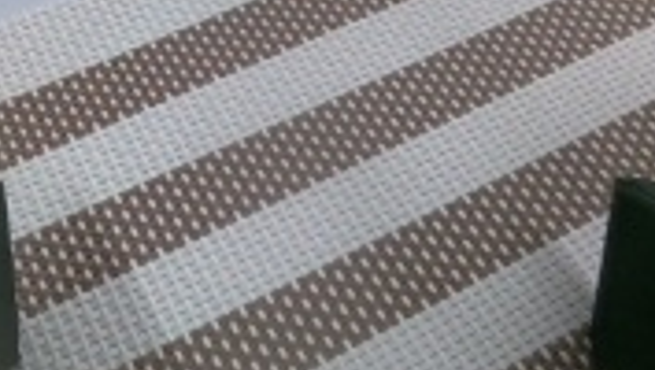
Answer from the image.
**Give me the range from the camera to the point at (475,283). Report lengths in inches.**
That's 4.4 in.

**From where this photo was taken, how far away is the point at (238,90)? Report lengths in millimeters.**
123 mm from the camera.

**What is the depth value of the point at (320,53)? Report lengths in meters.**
Maybe 0.127 m.

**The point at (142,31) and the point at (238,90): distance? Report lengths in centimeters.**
Somewhere around 1.9 cm.

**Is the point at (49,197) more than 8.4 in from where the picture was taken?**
Nope

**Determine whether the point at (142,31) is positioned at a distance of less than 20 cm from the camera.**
Yep

